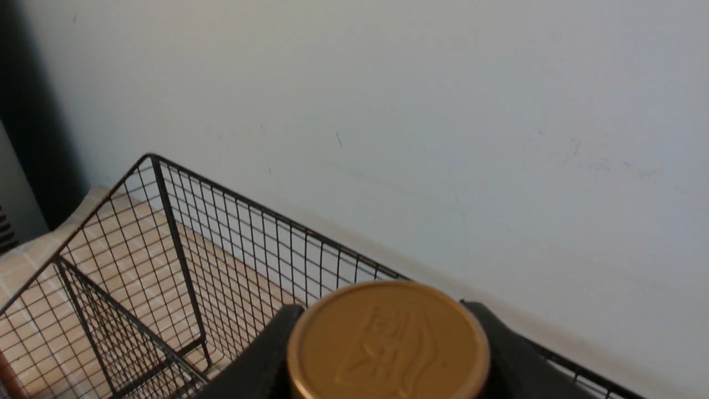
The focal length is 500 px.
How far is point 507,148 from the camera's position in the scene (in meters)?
0.339

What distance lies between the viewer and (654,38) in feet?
0.845

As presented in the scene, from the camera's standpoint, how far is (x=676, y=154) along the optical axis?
0.895ft

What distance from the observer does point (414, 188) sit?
409 mm

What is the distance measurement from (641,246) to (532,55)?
0.440 ft

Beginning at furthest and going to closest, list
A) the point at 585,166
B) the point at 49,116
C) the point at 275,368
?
the point at 49,116 > the point at 585,166 > the point at 275,368

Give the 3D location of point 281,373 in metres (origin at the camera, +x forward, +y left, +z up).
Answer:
(0.086, 0.014, -0.028)

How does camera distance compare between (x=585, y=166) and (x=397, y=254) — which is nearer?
(x=585, y=166)

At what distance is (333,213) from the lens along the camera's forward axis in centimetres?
49.2

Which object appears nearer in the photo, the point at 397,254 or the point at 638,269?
the point at 638,269

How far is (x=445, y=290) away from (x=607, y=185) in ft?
0.573

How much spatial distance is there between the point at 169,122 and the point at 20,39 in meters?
0.414

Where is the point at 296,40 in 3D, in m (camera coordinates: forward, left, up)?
(0.424, 0.058, 0.141)

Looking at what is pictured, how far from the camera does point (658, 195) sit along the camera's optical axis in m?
0.288

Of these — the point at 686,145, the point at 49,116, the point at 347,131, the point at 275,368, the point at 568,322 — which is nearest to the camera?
the point at 275,368

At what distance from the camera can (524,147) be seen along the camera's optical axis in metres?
0.330

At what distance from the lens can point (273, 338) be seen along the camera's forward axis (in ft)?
0.315

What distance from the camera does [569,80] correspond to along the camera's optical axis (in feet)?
0.966

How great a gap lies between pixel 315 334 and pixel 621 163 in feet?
0.864

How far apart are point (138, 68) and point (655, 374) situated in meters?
0.616

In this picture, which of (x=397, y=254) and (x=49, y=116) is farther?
(x=49, y=116)

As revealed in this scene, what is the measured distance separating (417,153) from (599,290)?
0.528 feet

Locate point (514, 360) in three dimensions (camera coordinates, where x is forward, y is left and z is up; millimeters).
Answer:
(86, -25, -26)
